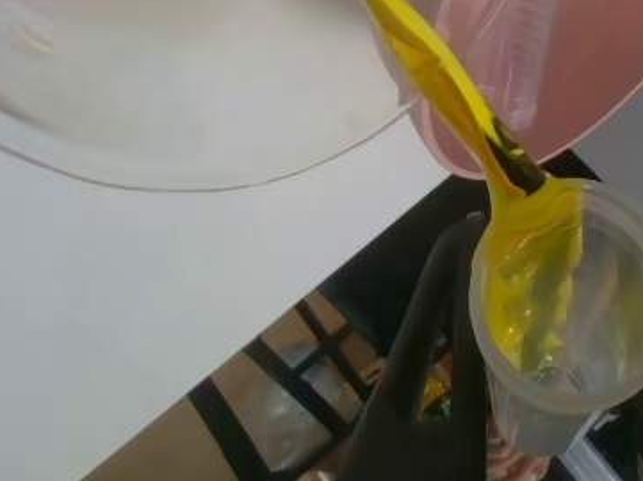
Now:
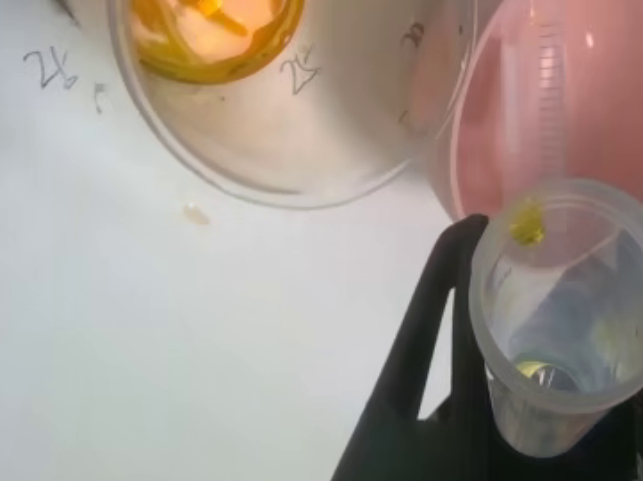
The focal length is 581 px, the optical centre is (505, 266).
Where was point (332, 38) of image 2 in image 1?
out of view
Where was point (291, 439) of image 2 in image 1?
[169, 305]
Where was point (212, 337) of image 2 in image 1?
[59, 204]
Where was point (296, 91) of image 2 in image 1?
out of view
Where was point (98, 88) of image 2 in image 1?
out of view
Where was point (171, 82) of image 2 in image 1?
out of view
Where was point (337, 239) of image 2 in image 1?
[238, 89]
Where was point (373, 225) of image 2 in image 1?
[288, 73]
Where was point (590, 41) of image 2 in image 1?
out of view
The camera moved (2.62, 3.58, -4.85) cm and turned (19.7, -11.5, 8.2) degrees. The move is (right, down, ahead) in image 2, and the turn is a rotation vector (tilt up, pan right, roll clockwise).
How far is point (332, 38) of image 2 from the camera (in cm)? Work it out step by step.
Match in image 1: out of view, so can't triangulate
Depth ≈ 22.7 cm
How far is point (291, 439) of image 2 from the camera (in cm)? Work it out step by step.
Match in image 1: (169, 305)
Lens distortion: small
Without the rotation = (169, 305) rotated by (-19.7, 11.5, -8.2) degrees = (310, 547)
Parallax in y = 547 - 439 = 108 px
Pixels from centre = 547 - 266 = 281 px
Depth = (focal length * move down - pixels from centre * move ahead) / parallax = (581 * 3.58 - 281 * (-4.85)) / 108 = (2079.98 - (-1362.85)) / 108 = 3442.83 / 108 = 31.9 cm
